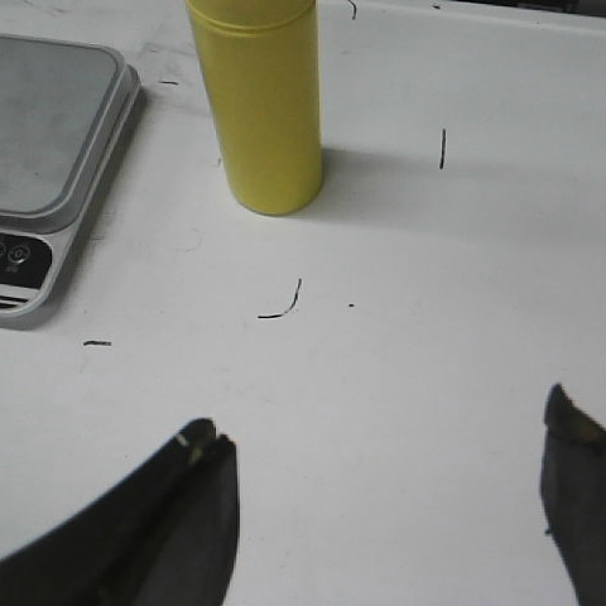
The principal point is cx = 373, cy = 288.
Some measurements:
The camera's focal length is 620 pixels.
How far is the tall yellow plastic squeeze bottle from the closed-fingertip point along each camera axis (x forward, y left, z up)? Report x, y, z in m, measured from the fingertips.
Answer: (0.181, 0.059, 0.148)
